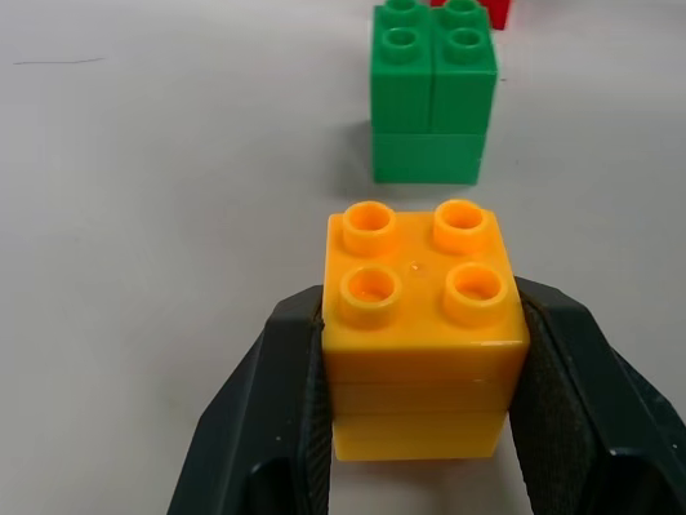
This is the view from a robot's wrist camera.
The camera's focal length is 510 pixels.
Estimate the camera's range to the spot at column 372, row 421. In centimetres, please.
8.6 centimetres
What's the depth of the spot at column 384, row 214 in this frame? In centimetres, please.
9.0 centimetres
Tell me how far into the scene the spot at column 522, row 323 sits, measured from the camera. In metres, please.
0.076 metres
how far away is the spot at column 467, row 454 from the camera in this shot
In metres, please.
0.082 metres
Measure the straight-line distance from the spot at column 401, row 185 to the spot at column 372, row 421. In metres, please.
0.080 metres
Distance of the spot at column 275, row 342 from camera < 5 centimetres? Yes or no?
no
